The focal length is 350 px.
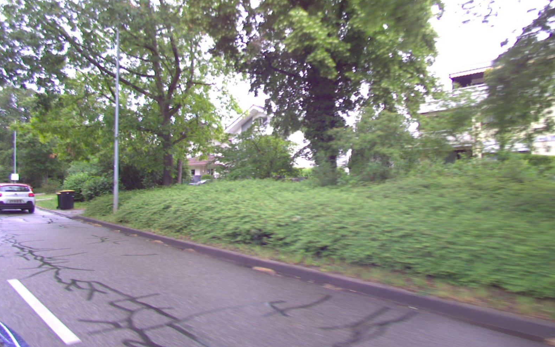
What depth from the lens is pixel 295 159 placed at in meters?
17.1

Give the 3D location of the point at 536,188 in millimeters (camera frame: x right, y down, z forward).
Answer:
(6066, 350, 7920)

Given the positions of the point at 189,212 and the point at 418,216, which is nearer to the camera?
the point at 418,216

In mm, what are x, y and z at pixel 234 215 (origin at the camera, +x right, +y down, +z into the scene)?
(-1024, 988, 8612)

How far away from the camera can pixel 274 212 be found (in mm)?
8333

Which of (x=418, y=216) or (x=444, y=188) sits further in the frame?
(x=444, y=188)

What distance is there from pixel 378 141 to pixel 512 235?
6046 mm

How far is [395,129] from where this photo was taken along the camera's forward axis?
1132cm

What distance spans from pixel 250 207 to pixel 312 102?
925 cm

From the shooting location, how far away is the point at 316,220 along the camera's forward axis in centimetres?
731

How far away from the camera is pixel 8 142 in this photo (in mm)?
51683

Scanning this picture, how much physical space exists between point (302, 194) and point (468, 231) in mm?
5396

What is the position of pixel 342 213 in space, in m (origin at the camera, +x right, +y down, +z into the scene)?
(1.37, 0.80, 7.30)

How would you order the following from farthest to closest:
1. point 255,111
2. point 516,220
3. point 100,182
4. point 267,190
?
1. point 255,111
2. point 100,182
3. point 267,190
4. point 516,220

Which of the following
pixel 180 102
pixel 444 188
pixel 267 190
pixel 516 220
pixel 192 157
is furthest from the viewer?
pixel 192 157

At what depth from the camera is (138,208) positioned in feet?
40.9

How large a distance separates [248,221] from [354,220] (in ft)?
8.35

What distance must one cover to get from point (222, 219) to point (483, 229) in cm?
576

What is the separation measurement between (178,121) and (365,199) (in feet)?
44.8

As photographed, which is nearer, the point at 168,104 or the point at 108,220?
the point at 108,220

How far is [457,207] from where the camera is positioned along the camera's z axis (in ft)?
22.1

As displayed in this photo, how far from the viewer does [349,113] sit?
16338 millimetres

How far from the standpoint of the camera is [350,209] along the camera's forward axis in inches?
263
